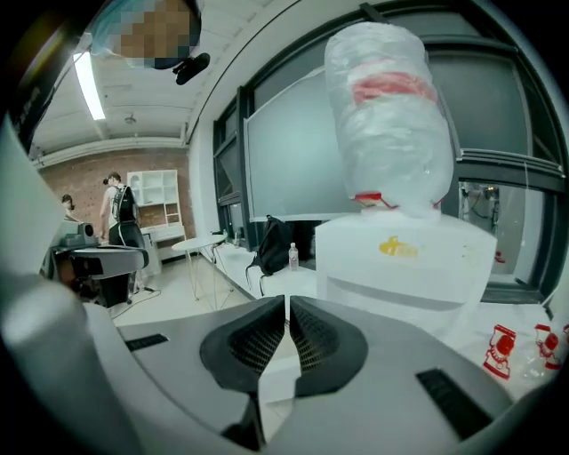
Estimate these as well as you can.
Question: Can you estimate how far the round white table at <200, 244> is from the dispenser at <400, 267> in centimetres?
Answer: 133.0 cm

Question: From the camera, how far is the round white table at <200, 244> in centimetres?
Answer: 108.7 cm

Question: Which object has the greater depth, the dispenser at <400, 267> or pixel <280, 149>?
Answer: pixel <280, 149>

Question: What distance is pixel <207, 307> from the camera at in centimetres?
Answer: 118.7 cm

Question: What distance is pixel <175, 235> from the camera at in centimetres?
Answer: 247.0 cm

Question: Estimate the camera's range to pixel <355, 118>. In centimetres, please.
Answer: 21.9 cm

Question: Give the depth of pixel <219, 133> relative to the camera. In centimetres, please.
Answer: 214.7 cm

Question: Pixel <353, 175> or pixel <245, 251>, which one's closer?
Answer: pixel <353, 175>

